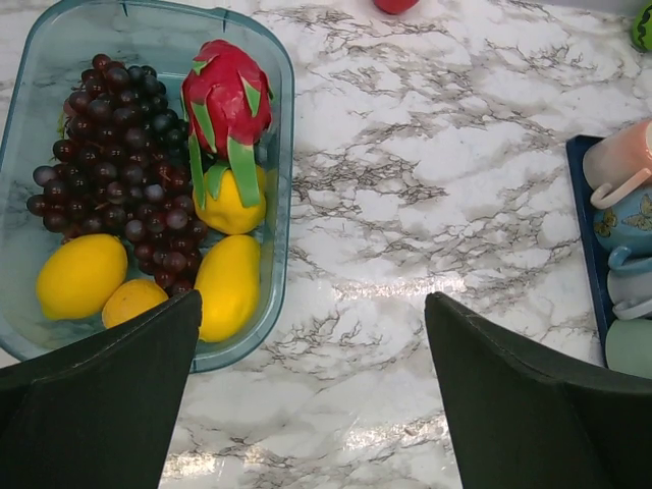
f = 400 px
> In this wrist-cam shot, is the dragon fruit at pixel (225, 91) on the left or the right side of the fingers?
left
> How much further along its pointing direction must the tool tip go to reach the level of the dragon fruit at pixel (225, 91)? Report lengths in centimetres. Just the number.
29
